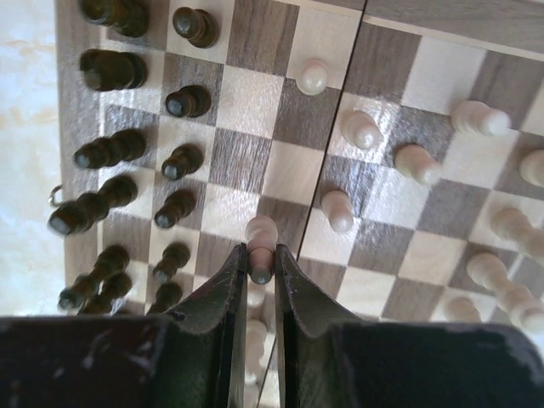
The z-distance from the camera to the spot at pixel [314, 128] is 16.7 cm.
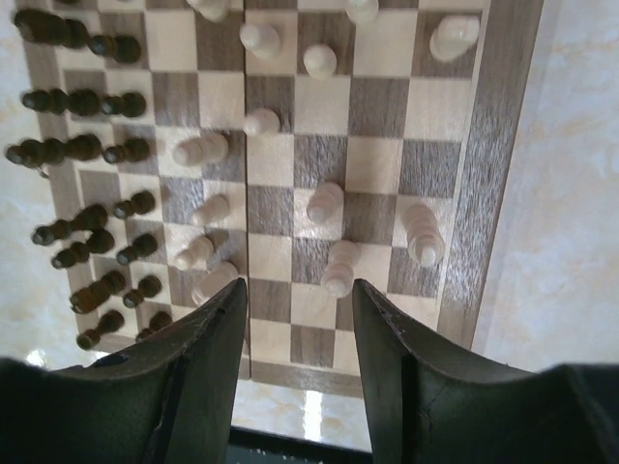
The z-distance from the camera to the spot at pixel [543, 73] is 20.1 cm.
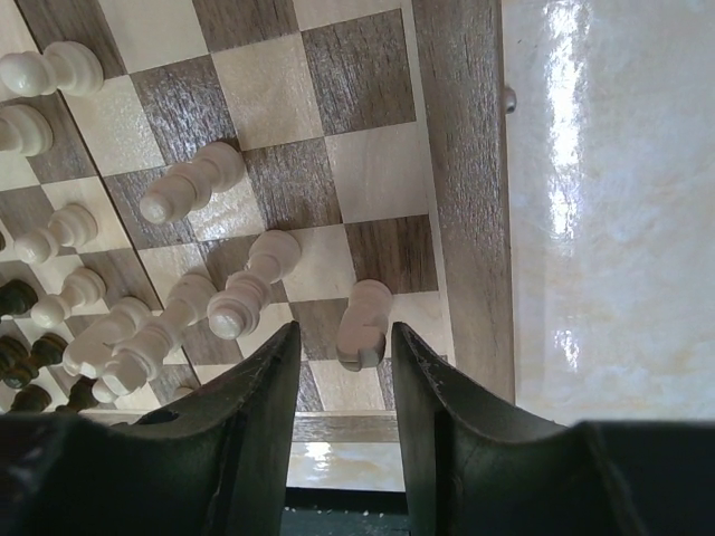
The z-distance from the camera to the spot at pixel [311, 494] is 28.8 cm.
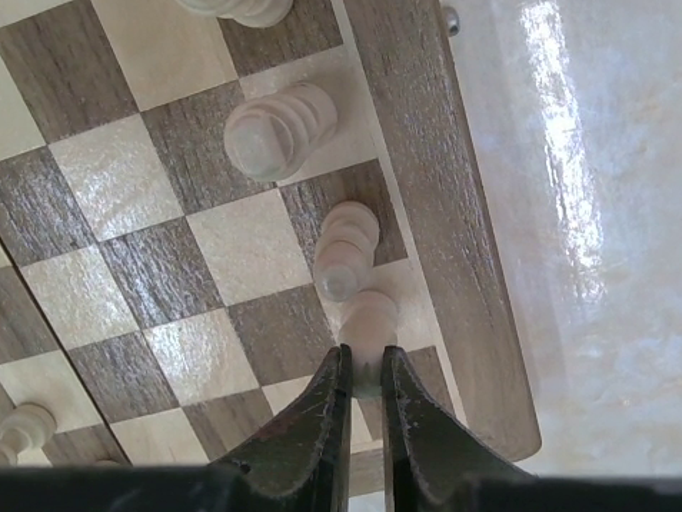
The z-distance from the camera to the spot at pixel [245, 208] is 16.7 cm.
